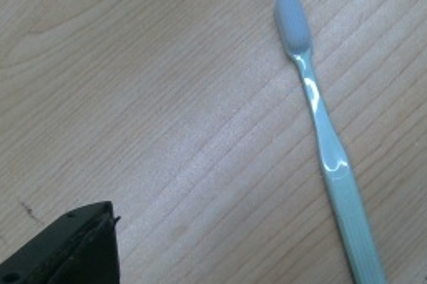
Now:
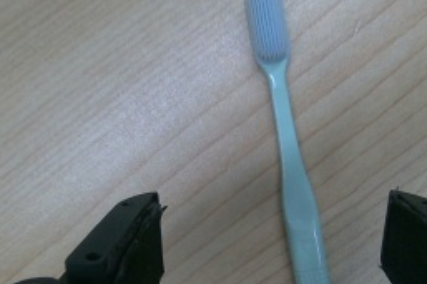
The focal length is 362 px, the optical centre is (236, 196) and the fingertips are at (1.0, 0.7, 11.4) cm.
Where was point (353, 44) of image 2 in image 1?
[361, 33]
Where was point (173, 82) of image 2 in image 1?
[225, 77]
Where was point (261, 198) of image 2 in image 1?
[302, 160]
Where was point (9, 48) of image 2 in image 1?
[103, 70]
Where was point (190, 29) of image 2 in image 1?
[235, 38]
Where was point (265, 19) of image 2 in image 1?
[290, 20]
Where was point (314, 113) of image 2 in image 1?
[337, 87]
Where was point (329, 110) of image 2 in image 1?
[349, 83]
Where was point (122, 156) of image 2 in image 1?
[188, 141]
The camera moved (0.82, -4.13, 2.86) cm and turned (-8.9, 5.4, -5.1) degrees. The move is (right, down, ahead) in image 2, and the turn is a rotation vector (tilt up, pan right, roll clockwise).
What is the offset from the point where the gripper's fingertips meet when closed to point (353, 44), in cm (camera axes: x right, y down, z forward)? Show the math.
Same point in image 1: (361, 33)
Lens distortion: small
With the camera's turn undone = (361, 33) rotated by (8.9, -5.4, 5.1) degrees = (350, -22)
Disparity in y = -22 − 44 = -66 px
Pixels from centre = -22 − 196 = -218 px
Depth = (focal length × move down − pixels from centre × move ahead) ÷ disparity = (362 × (-4.13) − (-218) × 2.86) ÷ (-66) = (-1495.06 − (-623.48)) ÷ (-66) = -871.58 ÷ (-66) = 13.2 cm
Right of the camera = (x − centre x) × depth ÷ focal length = (353 − 236) × 13.2 ÷ 362 = 4.3 cm
Down from the camera = (y − centre y) × depth ÷ focal length = (44 − 196) × 13.2 ÷ 362 = -5.5 cm
Offset = (right, down, depth) − fingertips = (4.3, -5.5, 13.2) − (1.0, 0.7, 11.4) = (3.3, -6.2, 1.8) cm
Between the fingers? no
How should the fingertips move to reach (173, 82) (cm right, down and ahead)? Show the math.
Same point in image 1: (225, 77)
Lens distortion: small
With the camera's turn undone = (225, 77) rotated by (8.9, -5.4, 5.1) degrees = (203, 8)
Disparity in y = 8 − 82 = -74 px
Pixels from centre = 8 − 196 = -188 px
Depth = (focal length × move down − pixels from centre × move ahead) ÷ disparity = (362 × (-4.13) − (-188) × 2.86) ÷ (-74) = (-1495.06 − (-537.68)) ÷ (-74) = -957.38 ÷ (-74) = 12.9 cm
Right of the camera = (x − centre x) × depth ÷ focal length = (173 − 236) × 12.9 ÷ 362 = -2.2 cm
Down from the camera = (y − centre y) × depth ÷ focal length = (82 − 196) × 12.9 ÷ 362 = -4.1 cm
Offset = (right, down, depth) − fingertips = (-2.2, -4.1, 12.9) − (1.0, 0.7, 11.4) = (-3.2, -4.8, 1.5) cm
Between the fingers? no
